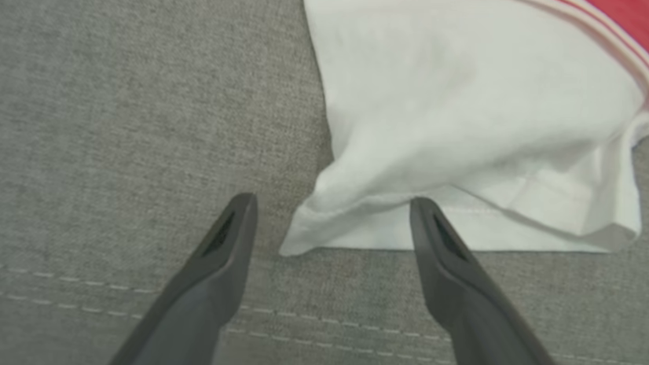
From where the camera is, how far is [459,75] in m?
0.10

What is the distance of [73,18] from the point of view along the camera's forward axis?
0.345ft

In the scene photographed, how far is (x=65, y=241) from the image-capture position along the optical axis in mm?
95

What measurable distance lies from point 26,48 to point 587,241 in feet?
0.59

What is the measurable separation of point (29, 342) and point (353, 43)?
120 mm

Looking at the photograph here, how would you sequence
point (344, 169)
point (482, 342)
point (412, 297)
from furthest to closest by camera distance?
point (412, 297) > point (344, 169) > point (482, 342)

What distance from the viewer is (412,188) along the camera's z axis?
10.8cm

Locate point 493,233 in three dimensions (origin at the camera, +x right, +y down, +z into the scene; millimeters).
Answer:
(53, 16, 121)

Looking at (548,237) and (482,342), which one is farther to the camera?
(548,237)

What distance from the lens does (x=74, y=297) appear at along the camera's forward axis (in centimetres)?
9.5

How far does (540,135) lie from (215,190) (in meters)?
0.09

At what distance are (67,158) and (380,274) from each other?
9.1 cm

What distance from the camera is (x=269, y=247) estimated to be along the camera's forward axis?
10.6 centimetres

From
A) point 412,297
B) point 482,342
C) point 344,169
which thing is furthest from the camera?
point 412,297

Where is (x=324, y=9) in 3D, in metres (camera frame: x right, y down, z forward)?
(0.000, -0.055, 0.122)

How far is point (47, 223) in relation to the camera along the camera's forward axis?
95 mm

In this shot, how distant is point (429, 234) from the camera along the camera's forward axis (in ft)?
0.30

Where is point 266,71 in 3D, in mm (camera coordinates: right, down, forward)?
(-17, -34, 115)

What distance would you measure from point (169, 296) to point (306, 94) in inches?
2.79

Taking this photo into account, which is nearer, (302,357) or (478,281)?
(478,281)

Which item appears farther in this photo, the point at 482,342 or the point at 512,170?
the point at 512,170

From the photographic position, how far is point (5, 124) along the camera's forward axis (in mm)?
95

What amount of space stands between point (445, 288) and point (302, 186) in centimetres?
4.8
